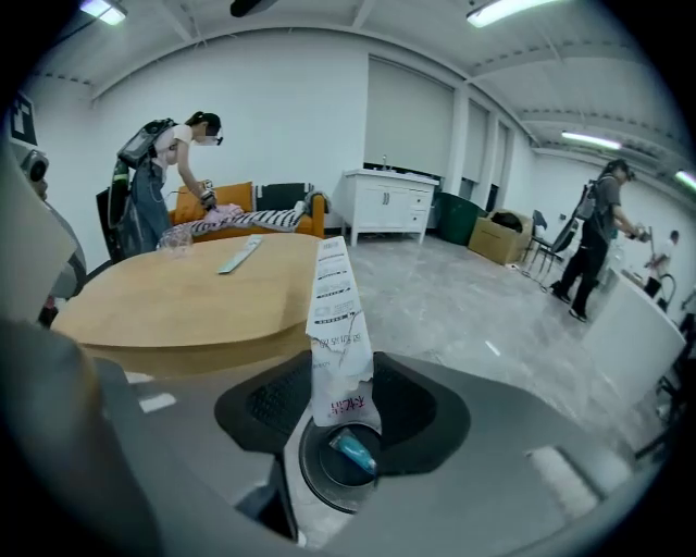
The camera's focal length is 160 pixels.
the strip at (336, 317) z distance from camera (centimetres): 12
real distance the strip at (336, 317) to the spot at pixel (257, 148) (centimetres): 218
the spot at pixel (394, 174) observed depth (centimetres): 151
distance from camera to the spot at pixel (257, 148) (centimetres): 144
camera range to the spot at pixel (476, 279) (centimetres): 129
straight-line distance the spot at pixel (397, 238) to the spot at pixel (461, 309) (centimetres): 141
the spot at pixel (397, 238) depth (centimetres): 214
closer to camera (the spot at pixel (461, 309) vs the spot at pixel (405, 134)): spot at pixel (461, 309)
